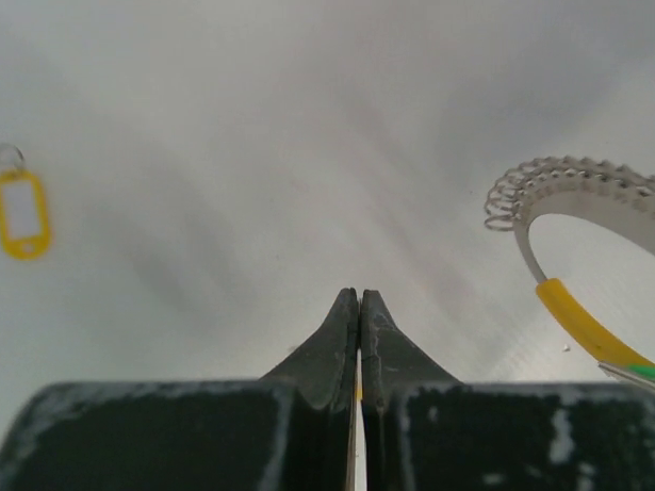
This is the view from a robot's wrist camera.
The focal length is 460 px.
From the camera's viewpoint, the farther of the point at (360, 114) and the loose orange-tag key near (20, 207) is the point at (360, 114).
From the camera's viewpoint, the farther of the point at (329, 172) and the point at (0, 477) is the point at (329, 172).
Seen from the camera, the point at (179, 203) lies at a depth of 10 in.
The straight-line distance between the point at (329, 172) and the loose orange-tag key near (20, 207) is 6 in.
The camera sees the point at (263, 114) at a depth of 11 in.
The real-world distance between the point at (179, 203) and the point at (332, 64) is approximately 5 in.
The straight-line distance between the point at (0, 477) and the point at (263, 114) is 11 in.
